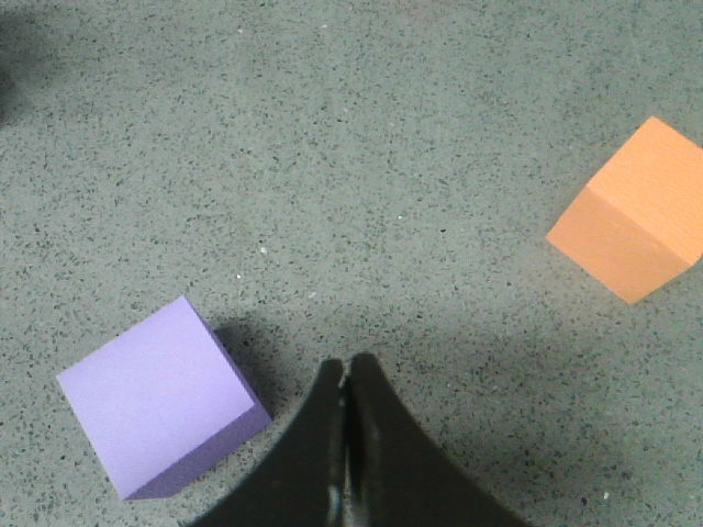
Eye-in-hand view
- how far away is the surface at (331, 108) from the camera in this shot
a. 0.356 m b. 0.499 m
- a. 0.356 m
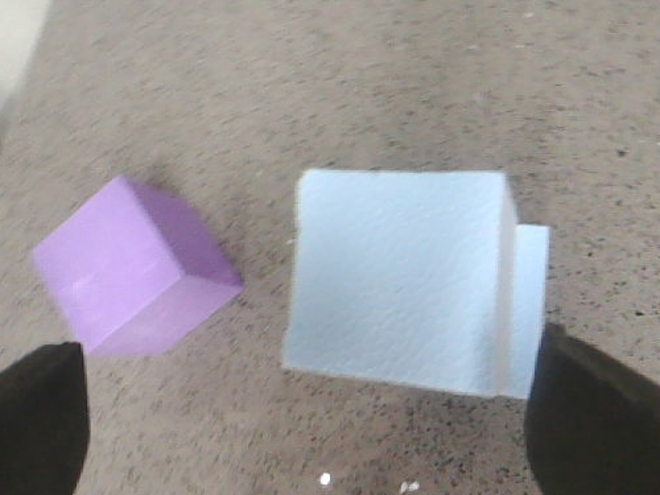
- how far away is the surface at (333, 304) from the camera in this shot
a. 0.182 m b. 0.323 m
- a. 0.182 m
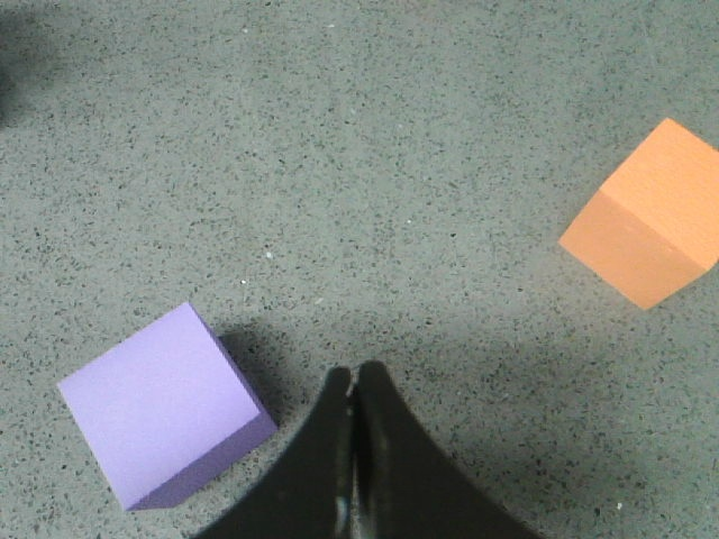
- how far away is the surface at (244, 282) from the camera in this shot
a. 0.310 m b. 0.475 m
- a. 0.310 m
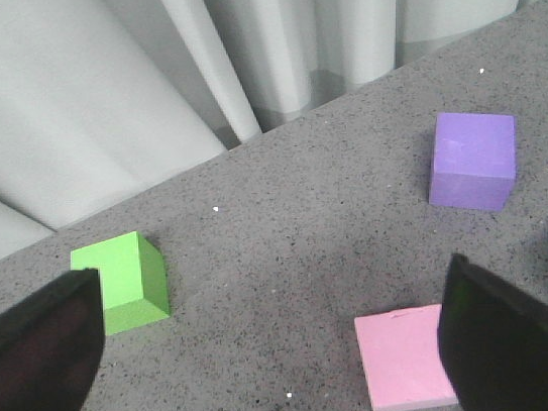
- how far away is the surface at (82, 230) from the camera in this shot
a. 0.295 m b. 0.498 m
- b. 0.498 m
